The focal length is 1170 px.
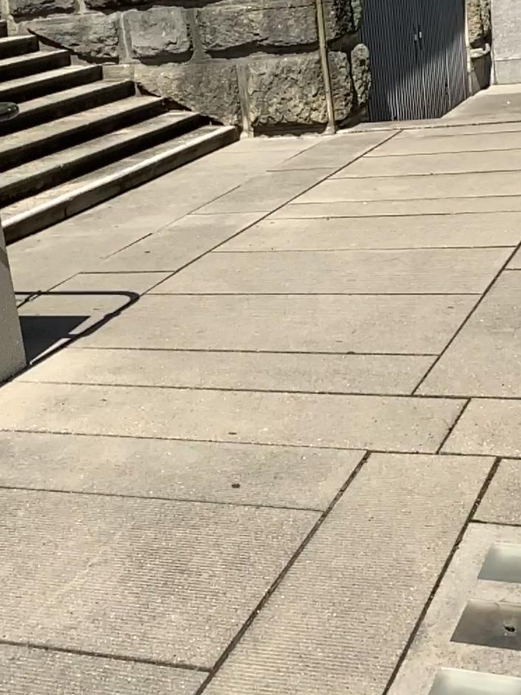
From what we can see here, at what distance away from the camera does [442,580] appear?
281 centimetres

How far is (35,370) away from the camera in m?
4.61

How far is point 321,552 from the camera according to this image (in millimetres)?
3028

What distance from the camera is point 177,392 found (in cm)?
423

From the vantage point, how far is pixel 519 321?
4.47 meters

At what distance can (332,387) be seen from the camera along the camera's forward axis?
4105 mm

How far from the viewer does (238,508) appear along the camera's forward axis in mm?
3329
